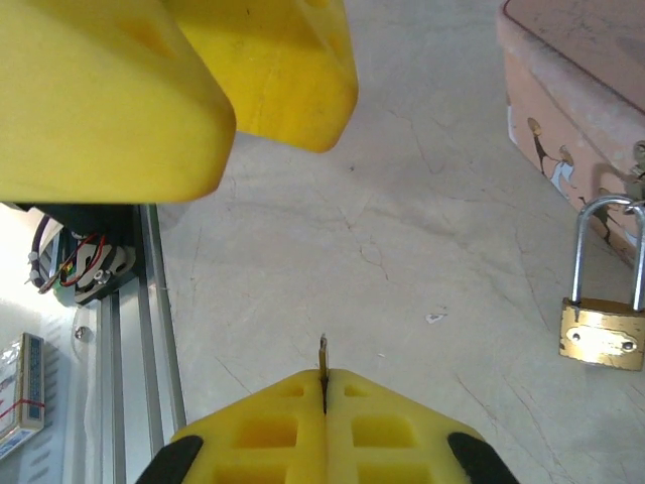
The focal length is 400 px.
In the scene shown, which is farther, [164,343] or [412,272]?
[164,343]

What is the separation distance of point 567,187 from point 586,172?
0.026m

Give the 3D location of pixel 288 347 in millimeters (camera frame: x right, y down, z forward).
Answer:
(-18, 64, 244)

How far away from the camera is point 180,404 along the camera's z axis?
0.829 feet

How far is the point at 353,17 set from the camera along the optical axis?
0.431m

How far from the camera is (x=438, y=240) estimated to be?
241 mm

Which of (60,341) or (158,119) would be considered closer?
(158,119)

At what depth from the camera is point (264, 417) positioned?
0.071 m

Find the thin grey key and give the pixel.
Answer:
[323, 355]

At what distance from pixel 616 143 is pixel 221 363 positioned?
0.238 m

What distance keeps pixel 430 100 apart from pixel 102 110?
306 millimetres

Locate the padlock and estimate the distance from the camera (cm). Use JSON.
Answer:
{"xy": [602, 341], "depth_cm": 16.3}

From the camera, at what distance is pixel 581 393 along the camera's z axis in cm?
17.2

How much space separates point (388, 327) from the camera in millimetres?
224

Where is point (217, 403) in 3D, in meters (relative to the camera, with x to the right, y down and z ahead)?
(-0.062, 0.099, 0.243)

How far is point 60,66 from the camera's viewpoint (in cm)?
3.9

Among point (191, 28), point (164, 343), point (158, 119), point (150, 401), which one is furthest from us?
point (164, 343)

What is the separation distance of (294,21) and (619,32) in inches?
6.19

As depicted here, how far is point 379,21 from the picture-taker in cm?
40.5
